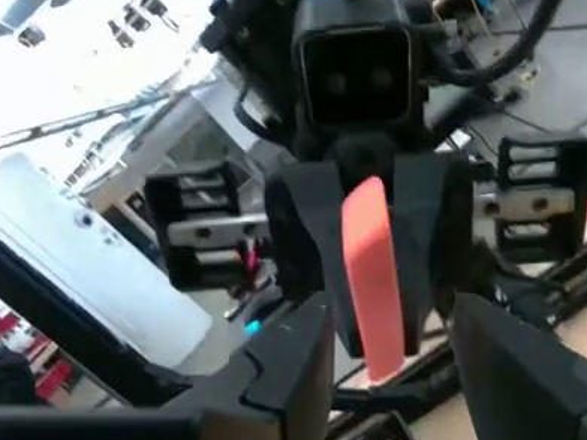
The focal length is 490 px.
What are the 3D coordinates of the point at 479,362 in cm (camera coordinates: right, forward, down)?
(3.4, 8.4, 2.6)

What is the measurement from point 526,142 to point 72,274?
431.1 cm

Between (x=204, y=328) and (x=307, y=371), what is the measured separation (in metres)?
4.438

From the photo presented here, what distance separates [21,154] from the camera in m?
4.082

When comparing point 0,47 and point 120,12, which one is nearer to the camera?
point 0,47

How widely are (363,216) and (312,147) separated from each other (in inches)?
4.58

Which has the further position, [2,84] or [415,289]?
[2,84]

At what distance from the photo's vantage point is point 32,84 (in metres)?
4.176

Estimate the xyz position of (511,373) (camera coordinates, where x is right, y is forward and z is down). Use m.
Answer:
(0.033, 0.071, 0.024)

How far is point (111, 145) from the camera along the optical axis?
4.622 meters

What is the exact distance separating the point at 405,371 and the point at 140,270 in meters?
3.883

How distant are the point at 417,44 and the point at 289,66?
84mm

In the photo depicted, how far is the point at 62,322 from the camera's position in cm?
55.4

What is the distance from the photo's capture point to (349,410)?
0.558 meters

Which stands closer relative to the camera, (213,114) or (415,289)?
(415,289)

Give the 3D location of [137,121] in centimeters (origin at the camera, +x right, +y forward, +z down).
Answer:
(-144.0, 475.1, -91.5)

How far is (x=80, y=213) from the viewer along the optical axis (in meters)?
4.141

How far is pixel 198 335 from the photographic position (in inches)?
169.88

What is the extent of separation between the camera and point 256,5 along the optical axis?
0.244 meters

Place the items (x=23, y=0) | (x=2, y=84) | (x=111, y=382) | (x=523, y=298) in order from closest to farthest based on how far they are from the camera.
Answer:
(x=523, y=298) → (x=111, y=382) → (x=23, y=0) → (x=2, y=84)

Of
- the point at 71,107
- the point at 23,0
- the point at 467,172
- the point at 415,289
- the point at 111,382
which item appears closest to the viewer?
the point at 415,289

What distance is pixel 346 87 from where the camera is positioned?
202mm
